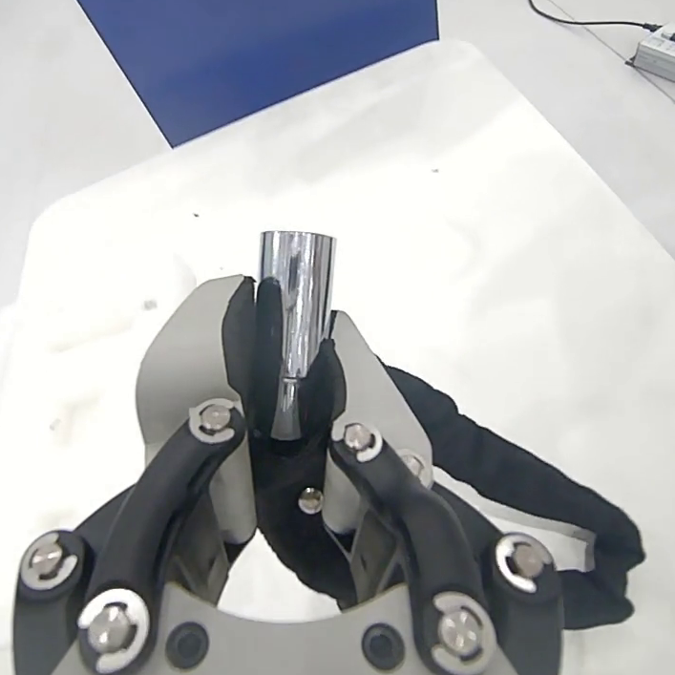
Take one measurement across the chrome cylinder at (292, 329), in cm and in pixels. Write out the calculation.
Physical size ≈ 5.1 cm
Opposite edges: (287, 439), (297, 232)
Size in pixels = sqrt((297 - 287)^2 + (439 - 232)^2) = 207 px
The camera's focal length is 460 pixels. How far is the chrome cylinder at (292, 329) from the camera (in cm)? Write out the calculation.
Depth = focal length * physical size / size in pixels = 460 * 5.1 / 207 = 11.3 cm
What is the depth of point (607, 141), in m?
1.106
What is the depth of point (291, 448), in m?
0.111
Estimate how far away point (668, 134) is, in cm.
106.2
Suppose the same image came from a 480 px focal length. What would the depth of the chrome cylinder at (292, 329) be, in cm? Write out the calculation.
Depth = focal length * physical size / size in pixels = 480 * 5.1 / 207 = 11.8 cm
